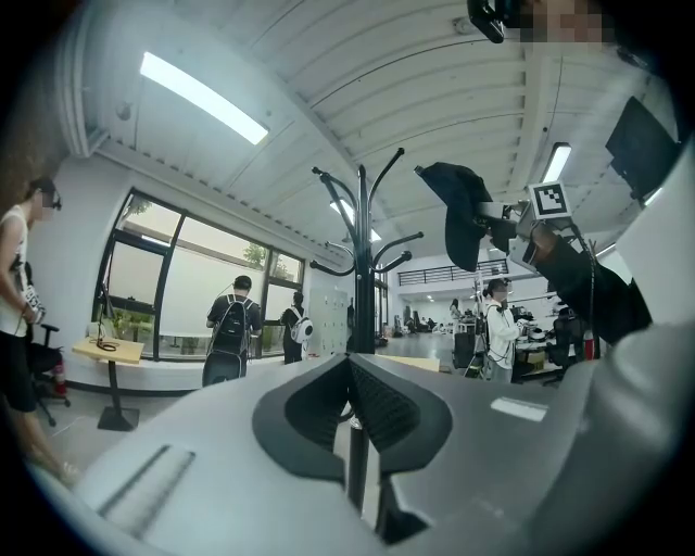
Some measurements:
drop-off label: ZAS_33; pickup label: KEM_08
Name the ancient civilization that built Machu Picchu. The Inca
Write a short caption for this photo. A gripper facing a black coat rack in a busy workspace
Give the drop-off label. ZAS_33
Which would the camera see as farther away: the spot at pixel column 457, row 212 or the spot at pixel column 389, row 236? The spot at pixel column 389, row 236.
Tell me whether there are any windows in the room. Yes, there are.
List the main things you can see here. Coat rack, dark cap, gripper, people, backpacks, windows, small table, ceiling lights
